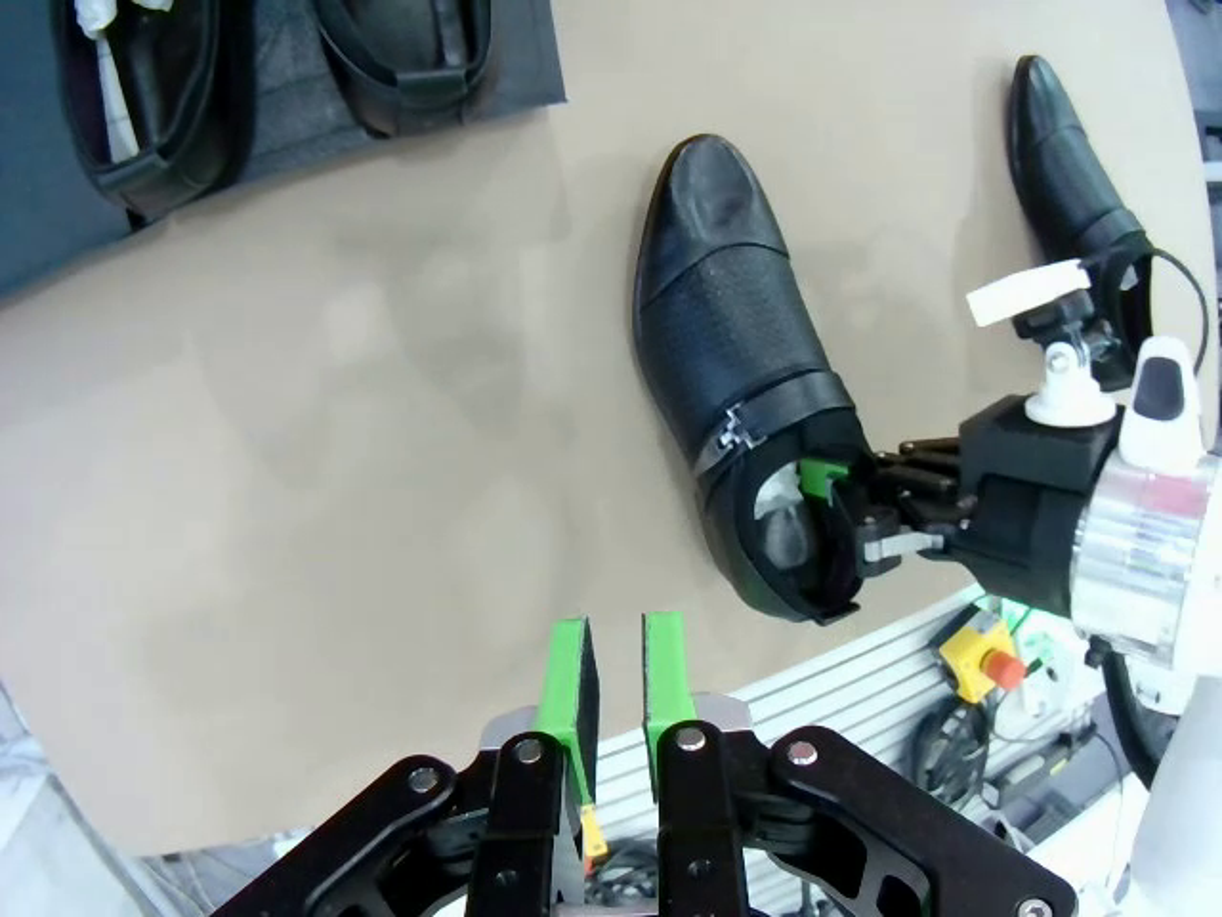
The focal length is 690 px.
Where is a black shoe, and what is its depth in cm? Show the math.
Pixel: (753, 402)
Edges: (662, 168), (836, 615)
Size in pixels = sqrt((836 - 662)^2 + (615 - 168)^2) = 480 px
Physical size ≈ 26.5 cm
Depth = focal length * physical size / size in pixels = 690 * 26.5 / 480 = 38.1 cm
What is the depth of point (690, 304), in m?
0.36
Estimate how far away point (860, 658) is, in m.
0.69
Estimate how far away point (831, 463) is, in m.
0.34
